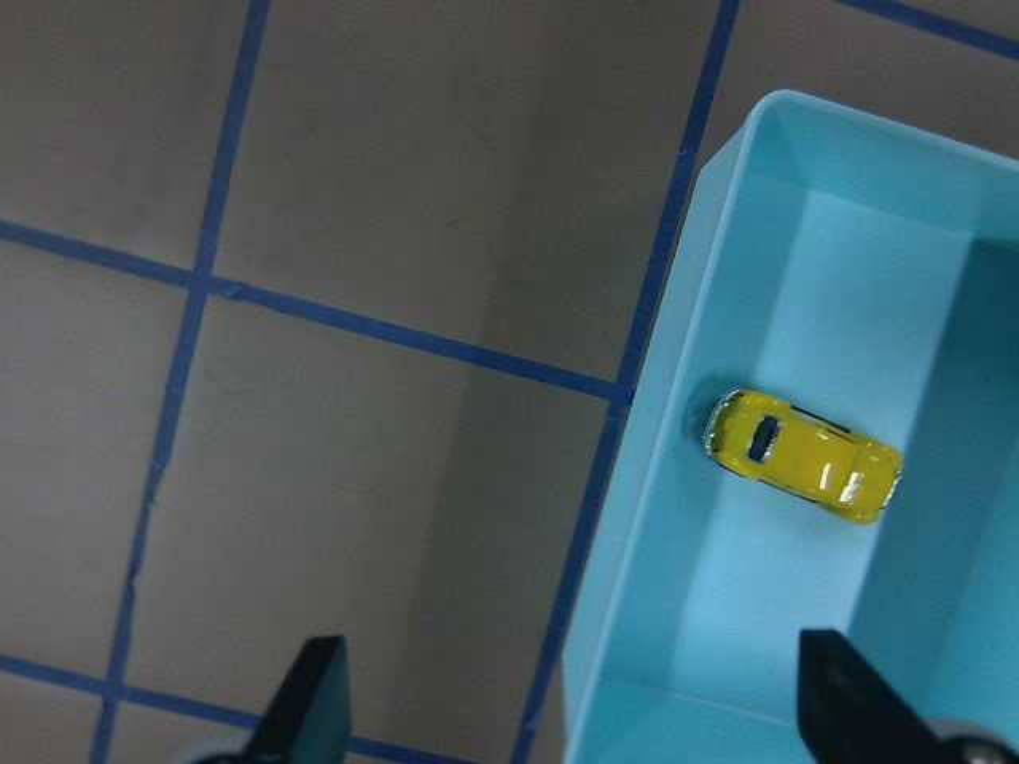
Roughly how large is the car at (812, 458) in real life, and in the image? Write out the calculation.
Physical size ≈ 10.2 cm
Edges: (710, 416), (892, 492)
Apparent size = √((892 - 710)² + (492 - 416)²) = 197 px
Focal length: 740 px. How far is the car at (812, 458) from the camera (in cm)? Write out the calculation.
Distance = focal length × physical size / apparent size = 740 × 10.2 / 197 = 38.3 cm
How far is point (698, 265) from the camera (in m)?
0.331
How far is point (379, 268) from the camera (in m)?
0.400
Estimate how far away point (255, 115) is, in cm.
38.8
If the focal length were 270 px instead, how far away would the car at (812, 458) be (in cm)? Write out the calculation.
Distance = focal length × physical size / apparent size = 270 × 10.2 / 197 = 14.0 cm
